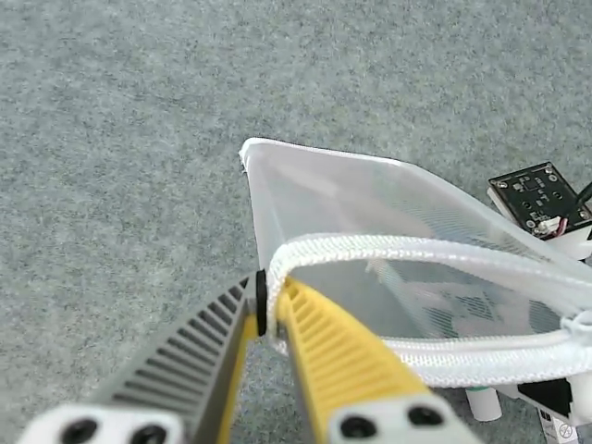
Compare the surface at (x=484, y=66) with the surface at (x=92, y=183): which one is closer to the camera?
the surface at (x=92, y=183)
Estimate the camera's range to the surface at (x=528, y=136).
13.7 inches
Depth of the surface at (x=429, y=405) from the viewer?
3.1 inches
In three-dimensional space, how far apart are the surface at (x=130, y=399) and the surface at (x=484, y=66)?
14.5 inches
distance the surface at (x=92, y=183) and the surface at (x=530, y=165)
13.3 inches
how far away is the surface at (x=314, y=111) from the camera in this shot
12.7 inches
What is the distance between the camera and the surface at (x=530, y=165)?
13.5 inches
